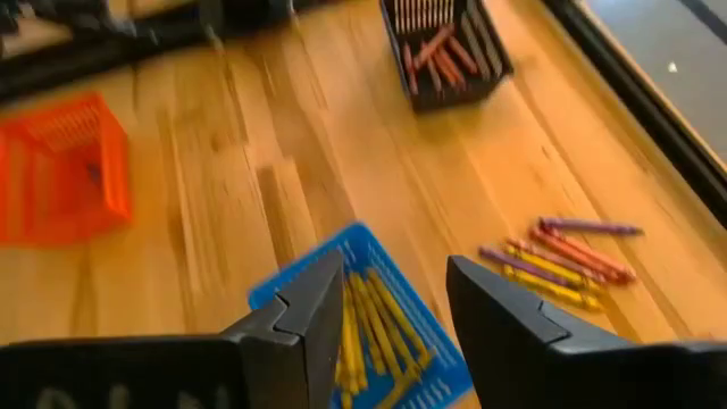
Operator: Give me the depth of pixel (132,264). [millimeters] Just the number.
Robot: 374
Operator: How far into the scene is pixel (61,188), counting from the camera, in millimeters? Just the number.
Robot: 417
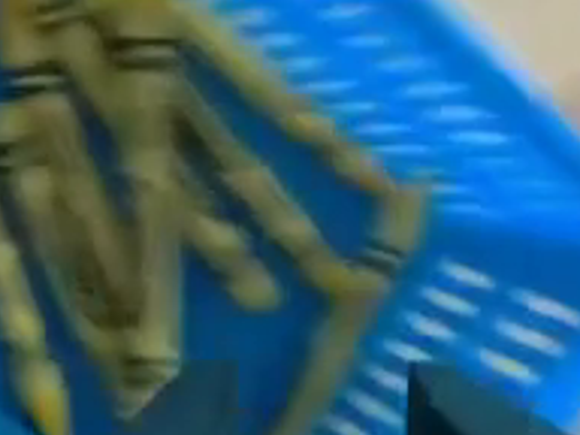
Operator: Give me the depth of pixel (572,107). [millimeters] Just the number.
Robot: 237
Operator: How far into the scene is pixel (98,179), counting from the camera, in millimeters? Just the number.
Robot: 191
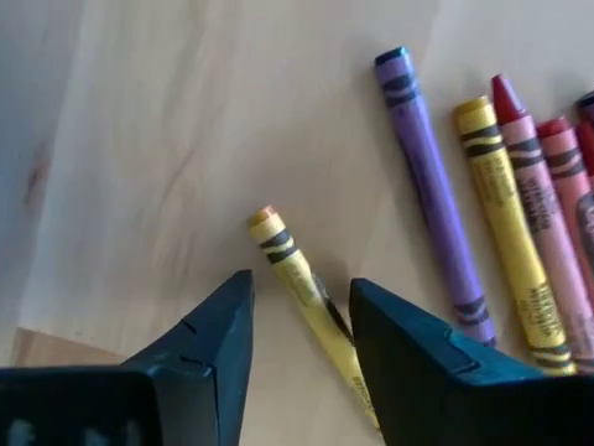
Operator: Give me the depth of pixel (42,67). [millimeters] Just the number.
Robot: 103
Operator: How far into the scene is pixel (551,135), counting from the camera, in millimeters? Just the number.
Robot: 107
